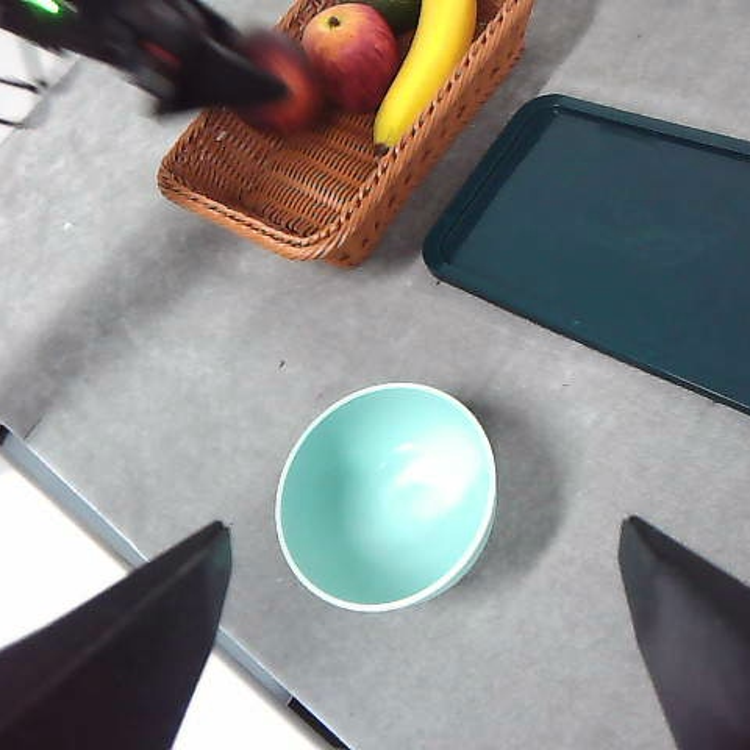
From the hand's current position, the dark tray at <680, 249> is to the right.
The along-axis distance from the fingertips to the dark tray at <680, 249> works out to 31 centimetres.
